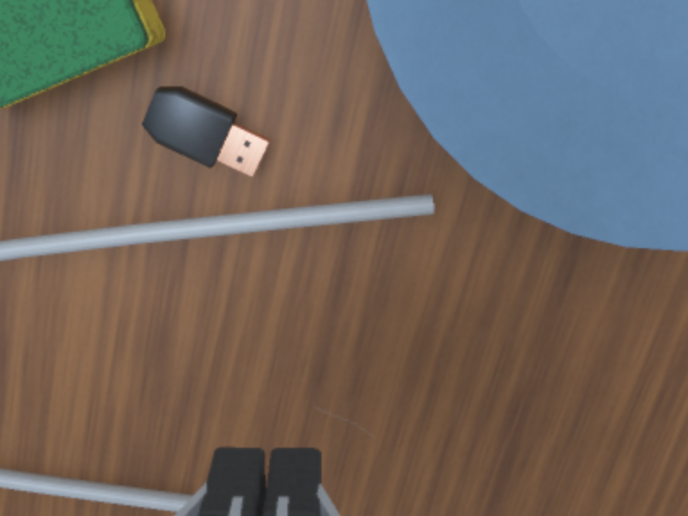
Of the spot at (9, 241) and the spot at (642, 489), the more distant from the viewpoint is the spot at (642, 489).
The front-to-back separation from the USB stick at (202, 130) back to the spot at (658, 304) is 33 mm.
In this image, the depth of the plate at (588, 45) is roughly 206 mm.
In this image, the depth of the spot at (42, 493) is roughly 254 mm.
